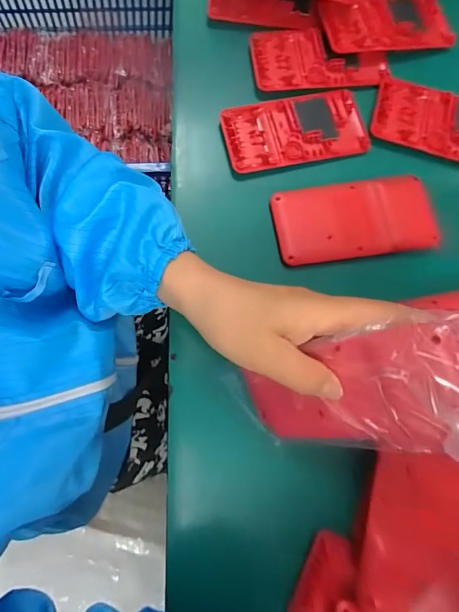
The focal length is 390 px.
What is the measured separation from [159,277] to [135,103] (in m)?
0.78

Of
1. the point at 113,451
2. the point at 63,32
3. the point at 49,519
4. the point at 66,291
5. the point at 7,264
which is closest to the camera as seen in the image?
the point at 7,264

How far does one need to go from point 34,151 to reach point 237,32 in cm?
23.7

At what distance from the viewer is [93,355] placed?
283mm

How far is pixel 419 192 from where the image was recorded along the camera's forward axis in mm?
334

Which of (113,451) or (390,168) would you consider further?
(113,451)

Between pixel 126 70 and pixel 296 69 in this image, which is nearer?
pixel 296 69

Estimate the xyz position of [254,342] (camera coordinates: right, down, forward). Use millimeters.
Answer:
(11, 18, 239)

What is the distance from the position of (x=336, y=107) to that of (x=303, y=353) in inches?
8.95

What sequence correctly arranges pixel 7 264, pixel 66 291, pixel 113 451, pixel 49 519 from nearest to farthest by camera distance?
pixel 7 264 < pixel 66 291 < pixel 49 519 < pixel 113 451

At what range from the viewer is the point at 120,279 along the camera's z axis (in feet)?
0.85

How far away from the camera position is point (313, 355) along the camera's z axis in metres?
0.24

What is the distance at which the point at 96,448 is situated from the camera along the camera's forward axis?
296 millimetres

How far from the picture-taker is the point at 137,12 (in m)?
0.79

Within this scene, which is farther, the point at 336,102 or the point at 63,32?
the point at 63,32

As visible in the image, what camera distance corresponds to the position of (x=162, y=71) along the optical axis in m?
0.85

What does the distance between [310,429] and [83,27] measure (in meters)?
1.02

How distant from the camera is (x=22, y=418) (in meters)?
0.23

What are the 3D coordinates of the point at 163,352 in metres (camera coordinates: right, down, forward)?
(-0.102, 0.062, 0.573)

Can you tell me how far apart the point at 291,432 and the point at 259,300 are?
100 mm

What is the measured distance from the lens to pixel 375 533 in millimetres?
295

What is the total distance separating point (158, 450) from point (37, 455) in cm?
33.7

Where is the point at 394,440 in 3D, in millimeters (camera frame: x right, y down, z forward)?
(85, 69, 256)
